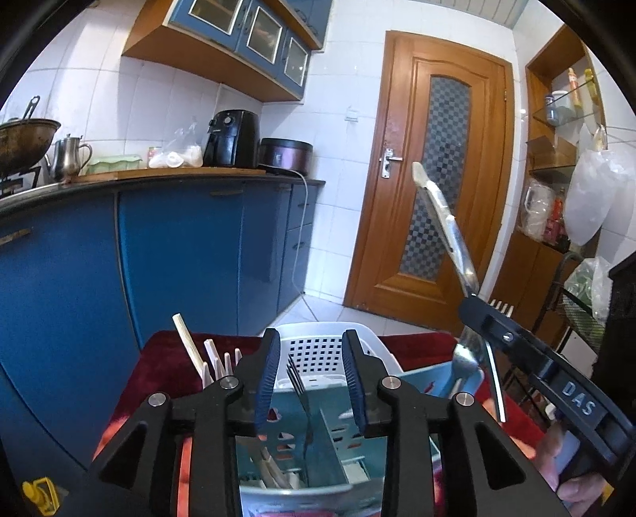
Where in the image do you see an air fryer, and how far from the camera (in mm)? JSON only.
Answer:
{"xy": [231, 139], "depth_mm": 895}

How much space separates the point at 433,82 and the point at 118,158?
65.17 inches

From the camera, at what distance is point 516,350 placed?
9.1cm

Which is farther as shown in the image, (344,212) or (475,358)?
(344,212)

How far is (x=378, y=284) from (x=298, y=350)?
4.322 feet

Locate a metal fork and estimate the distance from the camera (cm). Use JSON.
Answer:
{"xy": [301, 392], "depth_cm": 13.0}

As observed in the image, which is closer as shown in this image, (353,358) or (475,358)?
(353,358)

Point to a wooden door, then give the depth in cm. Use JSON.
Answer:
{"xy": [441, 179], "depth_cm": 121.1}

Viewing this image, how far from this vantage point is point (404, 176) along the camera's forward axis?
4.160ft

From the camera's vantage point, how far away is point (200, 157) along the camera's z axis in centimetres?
78.8

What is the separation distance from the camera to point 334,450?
0.112m

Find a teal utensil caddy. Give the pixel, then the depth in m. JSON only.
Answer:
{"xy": [449, 382], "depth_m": 0.163}

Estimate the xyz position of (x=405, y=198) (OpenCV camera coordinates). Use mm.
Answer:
(533, -427, 1311)

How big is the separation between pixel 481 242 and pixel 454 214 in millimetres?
245

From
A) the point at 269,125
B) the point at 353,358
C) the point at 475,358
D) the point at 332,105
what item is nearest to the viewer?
the point at 353,358

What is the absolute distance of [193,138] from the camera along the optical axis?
0.797 meters

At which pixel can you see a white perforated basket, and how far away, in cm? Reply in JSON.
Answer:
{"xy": [318, 350], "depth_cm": 29.3}

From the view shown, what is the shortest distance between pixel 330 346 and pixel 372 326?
1.253 m

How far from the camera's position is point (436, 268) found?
4.547ft

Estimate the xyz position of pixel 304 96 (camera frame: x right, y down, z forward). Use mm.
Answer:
(-59, -1154, 1316)

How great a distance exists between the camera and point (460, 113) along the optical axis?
1026mm

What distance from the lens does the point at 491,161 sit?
3.467 feet
